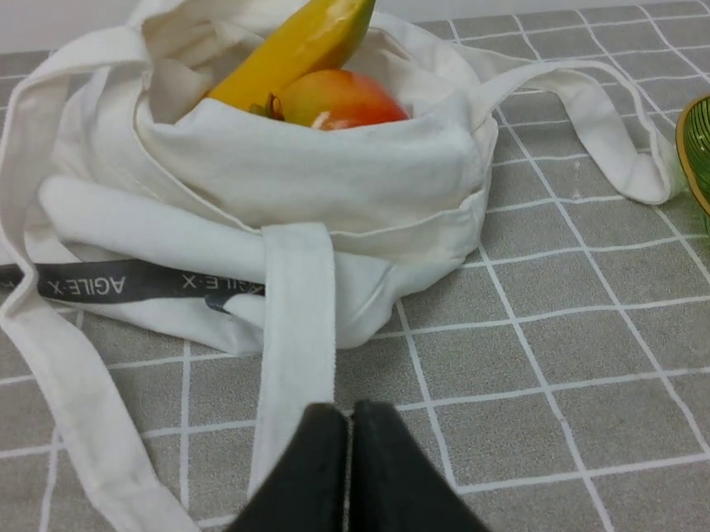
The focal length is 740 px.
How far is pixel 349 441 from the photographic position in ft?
0.337

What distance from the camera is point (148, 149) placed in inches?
11.64

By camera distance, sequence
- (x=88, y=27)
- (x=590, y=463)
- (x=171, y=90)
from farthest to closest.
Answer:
(x=88, y=27) → (x=171, y=90) → (x=590, y=463)

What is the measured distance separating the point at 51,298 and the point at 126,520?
11.5cm

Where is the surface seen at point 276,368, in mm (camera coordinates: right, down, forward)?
(-28, 36, 259)

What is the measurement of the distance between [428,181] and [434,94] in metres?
0.112

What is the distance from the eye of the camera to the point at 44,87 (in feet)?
0.955

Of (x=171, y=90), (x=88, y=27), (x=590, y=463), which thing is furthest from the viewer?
(x=88, y=27)

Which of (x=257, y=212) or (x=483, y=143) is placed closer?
(x=257, y=212)

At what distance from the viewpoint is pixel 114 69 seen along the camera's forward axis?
0.304 metres

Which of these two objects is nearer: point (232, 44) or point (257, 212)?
point (257, 212)

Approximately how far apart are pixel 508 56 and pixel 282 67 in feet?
0.654

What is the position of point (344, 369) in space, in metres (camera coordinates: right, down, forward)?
(-0.004, 0.043, 0.310)

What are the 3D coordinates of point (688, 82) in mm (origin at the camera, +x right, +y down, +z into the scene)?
(215, -119, 491)

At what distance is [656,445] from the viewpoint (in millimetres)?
284

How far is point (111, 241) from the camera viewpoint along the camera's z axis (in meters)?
0.294

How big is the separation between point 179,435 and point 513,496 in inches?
4.94

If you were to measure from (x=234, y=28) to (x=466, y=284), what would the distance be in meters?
0.190

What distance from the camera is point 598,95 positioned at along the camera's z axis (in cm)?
43.2

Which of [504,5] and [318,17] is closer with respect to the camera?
[318,17]

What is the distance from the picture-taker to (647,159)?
0.405 metres

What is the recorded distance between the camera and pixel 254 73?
0.364 metres

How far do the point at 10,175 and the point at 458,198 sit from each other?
0.185 metres
